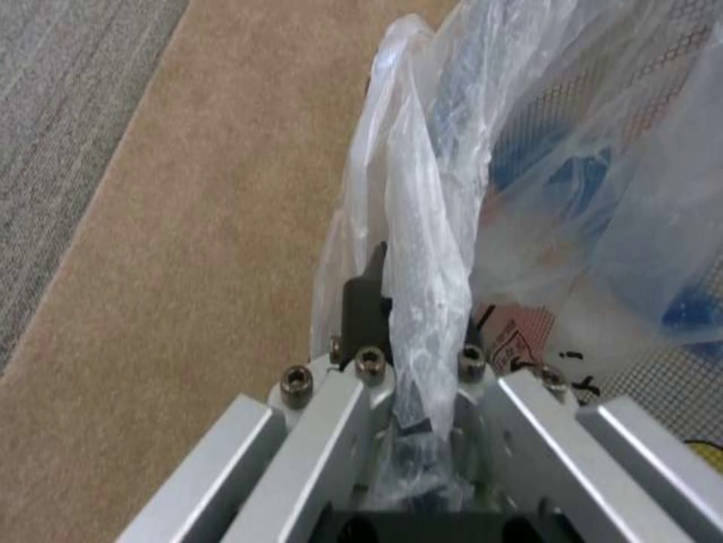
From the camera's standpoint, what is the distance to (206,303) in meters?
0.438

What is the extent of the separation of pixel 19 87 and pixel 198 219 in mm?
309

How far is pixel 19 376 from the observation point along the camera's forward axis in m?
0.377

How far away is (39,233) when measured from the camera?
43.9cm

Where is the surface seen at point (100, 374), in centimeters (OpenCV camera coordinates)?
(-28.3, 8.5, 39.0)

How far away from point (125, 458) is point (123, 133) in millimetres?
335

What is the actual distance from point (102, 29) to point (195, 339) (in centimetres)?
43.8

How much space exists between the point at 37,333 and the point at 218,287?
0.630ft

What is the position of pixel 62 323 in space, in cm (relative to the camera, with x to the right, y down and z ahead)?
(-33.5, 4.5, 40.2)

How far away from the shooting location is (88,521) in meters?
0.341

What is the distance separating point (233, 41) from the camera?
1.982ft

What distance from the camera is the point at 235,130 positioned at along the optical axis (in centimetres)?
53.7

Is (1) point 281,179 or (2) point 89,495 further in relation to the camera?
(1) point 281,179

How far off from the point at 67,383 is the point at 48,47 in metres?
0.411

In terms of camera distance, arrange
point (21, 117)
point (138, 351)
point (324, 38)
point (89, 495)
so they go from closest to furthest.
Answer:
1. point (89, 495)
2. point (138, 351)
3. point (21, 117)
4. point (324, 38)

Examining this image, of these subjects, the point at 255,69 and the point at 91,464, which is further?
the point at 255,69

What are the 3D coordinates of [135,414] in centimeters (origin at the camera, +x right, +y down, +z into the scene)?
(-23.9, 11.4, 38.1)

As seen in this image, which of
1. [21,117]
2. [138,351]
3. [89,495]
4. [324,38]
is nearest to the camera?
[89,495]

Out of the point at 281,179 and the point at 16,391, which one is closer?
the point at 16,391

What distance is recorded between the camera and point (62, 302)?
411 millimetres

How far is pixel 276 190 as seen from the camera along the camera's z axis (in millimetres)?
511

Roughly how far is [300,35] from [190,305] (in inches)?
16.14

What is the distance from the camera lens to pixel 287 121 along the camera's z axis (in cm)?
56.0
